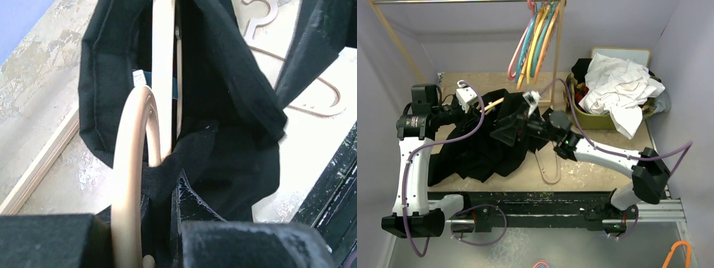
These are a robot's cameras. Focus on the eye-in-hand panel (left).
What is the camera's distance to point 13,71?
1.733 feet

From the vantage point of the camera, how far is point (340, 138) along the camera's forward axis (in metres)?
0.421

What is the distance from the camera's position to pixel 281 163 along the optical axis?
423 millimetres

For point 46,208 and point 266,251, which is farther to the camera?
point 46,208

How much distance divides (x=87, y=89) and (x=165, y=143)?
5.6 centimetres

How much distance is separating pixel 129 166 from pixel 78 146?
45.6cm

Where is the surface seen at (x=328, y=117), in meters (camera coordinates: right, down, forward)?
(0.284, -0.032, 0.431)

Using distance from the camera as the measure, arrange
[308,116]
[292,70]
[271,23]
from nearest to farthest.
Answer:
[292,70] → [308,116] → [271,23]

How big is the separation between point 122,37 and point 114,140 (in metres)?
0.065

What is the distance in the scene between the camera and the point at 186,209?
8.3 cm

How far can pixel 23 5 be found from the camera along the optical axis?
0.509 metres

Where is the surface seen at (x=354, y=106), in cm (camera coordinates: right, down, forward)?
(33.1, -5.2, 42.9)

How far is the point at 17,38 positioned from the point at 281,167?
647 millimetres

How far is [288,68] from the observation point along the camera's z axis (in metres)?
0.132

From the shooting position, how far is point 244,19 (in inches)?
19.15

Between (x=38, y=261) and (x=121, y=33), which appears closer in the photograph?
(x=38, y=261)

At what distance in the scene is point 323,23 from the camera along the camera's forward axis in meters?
0.128

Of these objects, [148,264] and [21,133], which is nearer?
[148,264]

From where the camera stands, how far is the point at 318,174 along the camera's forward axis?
414 mm

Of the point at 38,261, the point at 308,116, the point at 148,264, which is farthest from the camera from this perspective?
the point at 308,116

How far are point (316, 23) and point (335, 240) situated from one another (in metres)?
0.407

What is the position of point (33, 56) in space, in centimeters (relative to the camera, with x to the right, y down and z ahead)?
(-34.0, -18.1, 53.0)
